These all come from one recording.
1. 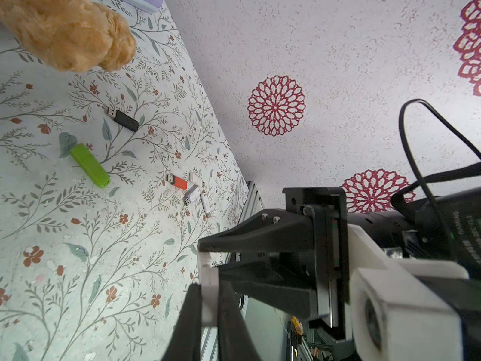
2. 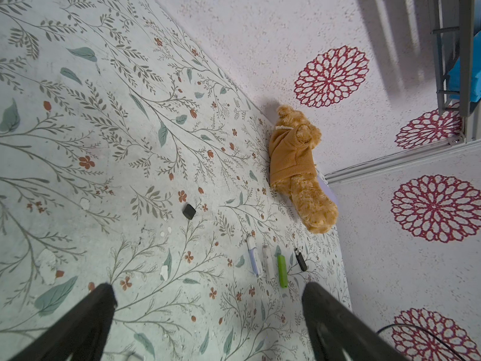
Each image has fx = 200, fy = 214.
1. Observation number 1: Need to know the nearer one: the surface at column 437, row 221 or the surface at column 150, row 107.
the surface at column 437, row 221
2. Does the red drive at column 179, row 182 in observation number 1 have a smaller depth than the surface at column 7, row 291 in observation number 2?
no
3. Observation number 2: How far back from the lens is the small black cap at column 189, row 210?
28.3 cm
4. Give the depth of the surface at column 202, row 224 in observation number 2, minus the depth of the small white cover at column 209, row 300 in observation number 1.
22.7 cm
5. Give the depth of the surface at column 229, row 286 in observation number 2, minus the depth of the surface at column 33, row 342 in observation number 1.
15.1 cm
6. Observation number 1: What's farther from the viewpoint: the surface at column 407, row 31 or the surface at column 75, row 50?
the surface at column 407, row 31
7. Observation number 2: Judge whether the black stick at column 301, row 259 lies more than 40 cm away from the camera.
yes
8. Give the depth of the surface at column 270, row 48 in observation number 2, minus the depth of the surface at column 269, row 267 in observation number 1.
30.0 cm
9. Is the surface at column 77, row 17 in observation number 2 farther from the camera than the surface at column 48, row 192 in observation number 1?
yes
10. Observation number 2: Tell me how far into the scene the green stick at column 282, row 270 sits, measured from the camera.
44.4 cm
